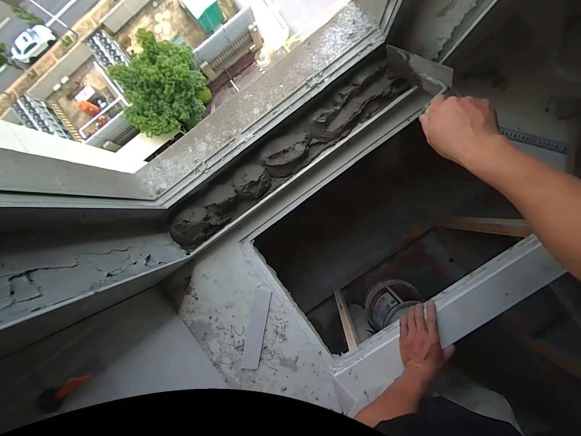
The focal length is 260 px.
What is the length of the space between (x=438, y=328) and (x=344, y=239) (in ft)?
2.823

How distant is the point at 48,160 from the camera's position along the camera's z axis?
19.44 inches

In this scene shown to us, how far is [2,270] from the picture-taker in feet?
1.053

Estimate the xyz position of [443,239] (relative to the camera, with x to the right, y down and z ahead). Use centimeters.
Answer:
(91.1, 12.9, 154.6)

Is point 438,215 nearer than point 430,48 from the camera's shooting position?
No

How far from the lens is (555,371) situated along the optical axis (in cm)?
140.4

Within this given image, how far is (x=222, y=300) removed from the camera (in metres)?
0.738

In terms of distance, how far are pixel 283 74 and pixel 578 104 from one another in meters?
0.695

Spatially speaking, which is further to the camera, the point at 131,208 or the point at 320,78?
the point at 320,78

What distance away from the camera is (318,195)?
1415mm

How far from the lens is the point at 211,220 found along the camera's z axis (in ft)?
2.259

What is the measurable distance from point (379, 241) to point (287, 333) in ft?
3.192

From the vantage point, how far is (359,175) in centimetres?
141.9

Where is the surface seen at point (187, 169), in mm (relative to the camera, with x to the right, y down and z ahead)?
(-289, -136, 729)

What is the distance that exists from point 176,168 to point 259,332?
52.2cm

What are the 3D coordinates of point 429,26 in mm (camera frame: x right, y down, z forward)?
(285, -393, 534)

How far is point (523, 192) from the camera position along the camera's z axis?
0.349 meters

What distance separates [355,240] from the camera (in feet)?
5.006

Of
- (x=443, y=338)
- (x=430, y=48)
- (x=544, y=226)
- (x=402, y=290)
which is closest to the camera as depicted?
(x=544, y=226)

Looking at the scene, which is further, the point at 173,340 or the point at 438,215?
the point at 438,215

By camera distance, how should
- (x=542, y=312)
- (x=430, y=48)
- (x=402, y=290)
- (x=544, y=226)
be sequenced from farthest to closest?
1. (x=542, y=312)
2. (x=402, y=290)
3. (x=430, y=48)
4. (x=544, y=226)

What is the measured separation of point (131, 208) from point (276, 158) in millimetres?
351

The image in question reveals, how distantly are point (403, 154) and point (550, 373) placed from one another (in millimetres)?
1447
